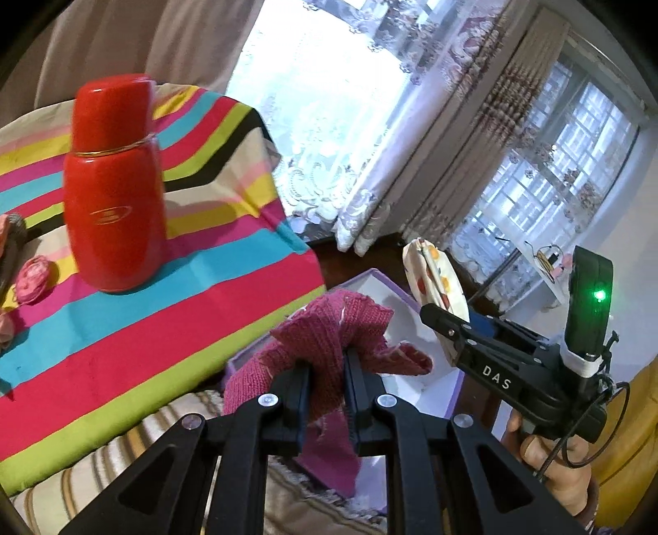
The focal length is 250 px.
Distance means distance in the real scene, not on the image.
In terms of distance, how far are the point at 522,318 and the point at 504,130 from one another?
46.92 inches

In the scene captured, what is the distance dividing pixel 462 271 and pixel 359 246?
1038 mm

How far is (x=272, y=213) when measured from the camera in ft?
1.298

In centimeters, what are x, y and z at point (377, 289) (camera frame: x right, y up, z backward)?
(9.2, -1.1, -43.8)

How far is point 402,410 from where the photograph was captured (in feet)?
0.229

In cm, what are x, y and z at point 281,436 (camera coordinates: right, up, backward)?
(-1.3, -4.5, -6.4)

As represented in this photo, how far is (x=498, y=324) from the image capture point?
18.2cm

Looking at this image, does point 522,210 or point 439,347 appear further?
point 522,210

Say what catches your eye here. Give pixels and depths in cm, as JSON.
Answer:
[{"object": "purple-edged white box", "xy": [448, 391], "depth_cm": 34.6}, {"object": "pouch", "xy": [436, 280], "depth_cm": 19.8}, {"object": "magenta knitted cloth", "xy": [332, 329], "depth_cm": 10.5}]

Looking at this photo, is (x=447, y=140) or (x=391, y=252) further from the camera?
(x=391, y=252)

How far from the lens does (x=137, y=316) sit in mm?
223

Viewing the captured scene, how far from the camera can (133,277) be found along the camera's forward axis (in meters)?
0.224

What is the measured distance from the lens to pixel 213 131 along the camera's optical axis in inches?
15.62

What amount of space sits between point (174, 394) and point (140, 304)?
11.1 centimetres

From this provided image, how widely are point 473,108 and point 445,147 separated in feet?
1.140

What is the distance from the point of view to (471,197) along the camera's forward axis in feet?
4.329

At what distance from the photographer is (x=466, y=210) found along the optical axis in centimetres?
137.2

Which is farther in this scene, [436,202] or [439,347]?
[436,202]
